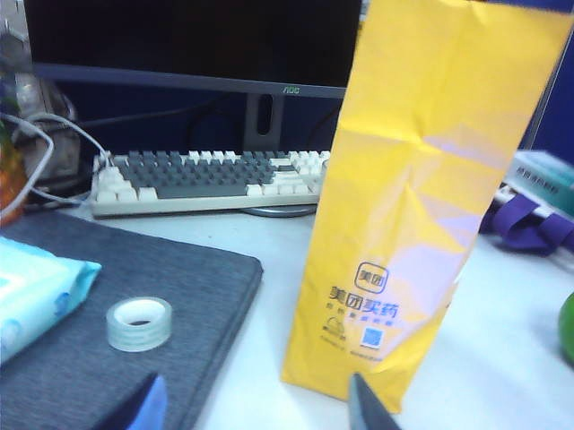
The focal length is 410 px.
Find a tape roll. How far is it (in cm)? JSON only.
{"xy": [139, 323], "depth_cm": 31.6}
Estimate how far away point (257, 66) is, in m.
0.539
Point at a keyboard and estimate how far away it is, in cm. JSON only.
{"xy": [206, 177], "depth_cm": 58.2}
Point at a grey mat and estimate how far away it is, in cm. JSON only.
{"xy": [134, 358], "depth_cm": 29.6}
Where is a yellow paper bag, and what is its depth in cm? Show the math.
Position in the image: (421, 197)
Opposite edges: (329, 162), (482, 216)
Size in pixels = √((482 - 329)² + (216 - 162)²) = 162 px
True size ≈ 9.5 cm
Depth = focal length · true size / size in pixels = 410 · 9.5 / 162 = 24.0 cm
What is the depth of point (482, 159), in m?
0.224
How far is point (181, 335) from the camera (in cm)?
32.3
